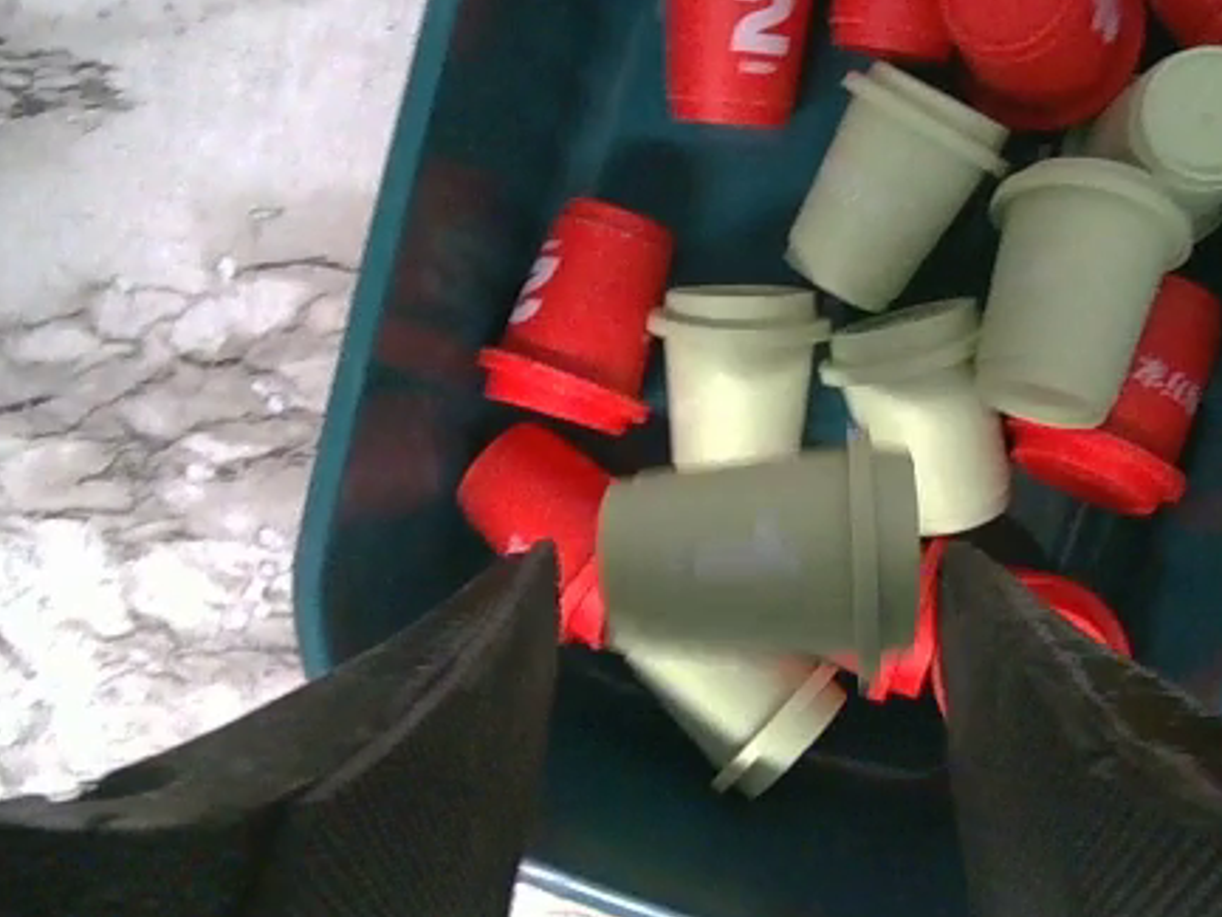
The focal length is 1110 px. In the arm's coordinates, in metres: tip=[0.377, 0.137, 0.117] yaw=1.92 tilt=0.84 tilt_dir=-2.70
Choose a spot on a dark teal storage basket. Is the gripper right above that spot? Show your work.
Dark teal storage basket: at (828, 878)
Where the gripper would land: (720, 580)
Gap right in the image ≈ 0.011 m
Gap up in the image ≈ -0.069 m
Image right, in the arm's axes = (cos(yaw), sin(yaw)) = (cos(1.92), sin(1.92)) = (-0.342, 0.940)
Image up, in the arm's axes = (-sin(yaw), cos(yaw)) = (-0.940, -0.342)
Move = gap right * image right + gap up * image up = 0.011 * (-0.342, 0.940) + (-0.069) * (-0.940, -0.342) = (0.061, 0.034) m
New position = tip + move = (0.377, 0.137) + (0.061, 0.034) = (0.438, 0.171) m
Distance to move = sqrt(0.061^2 + 0.034^2) = 0.070 m
Lined up (within 0.02 m)? 0.070 >= 0.02, so no
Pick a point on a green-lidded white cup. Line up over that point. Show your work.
Green-lidded white cup: at (1090, 229)
Where the gripper would land: (720, 580)
Gap right in the image ≈ 0.058 m
Gap up in the image ≈ 0.053 m
Image right, in the arm's axes = (cos(yaw), sin(yaw)) = (cos(1.92), sin(1.92)) = (-0.342, 0.940)
Image up, in the arm's axes = (-sin(yaw), cos(yaw)) = (-0.940, -0.342)
Move = gap right * image right + gap up * image up = 0.058 * (-0.342, 0.940) + 0.053 * (-0.940, -0.342) = (-0.070, 0.036) m
New position = tip + move = (0.377, 0.137) + (-0.070, 0.036) = (0.307, 0.173) m
Distance to move = sqrt((-0.070)^2 + 0.036^2) = 0.079 m
Lined up already (within 0.02 m)? 0.079 >= 0.02, so no
